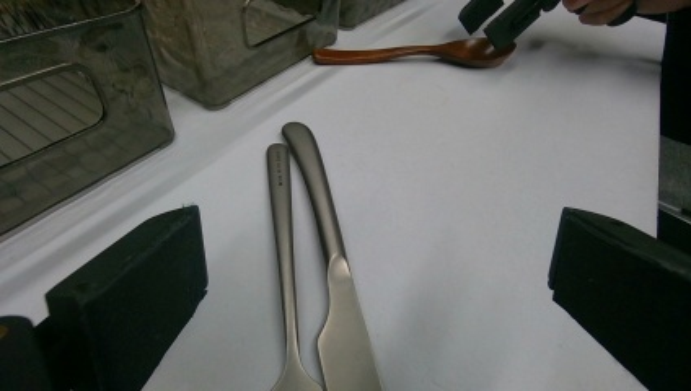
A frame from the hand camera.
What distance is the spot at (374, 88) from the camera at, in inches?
11.0 inches
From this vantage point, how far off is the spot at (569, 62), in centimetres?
34.3 centimetres
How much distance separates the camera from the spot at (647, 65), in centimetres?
35.2 centimetres
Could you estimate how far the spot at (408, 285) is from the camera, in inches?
6.4 inches
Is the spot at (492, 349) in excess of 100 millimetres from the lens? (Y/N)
Y
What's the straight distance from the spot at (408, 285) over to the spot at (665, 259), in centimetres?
10.8 centimetres
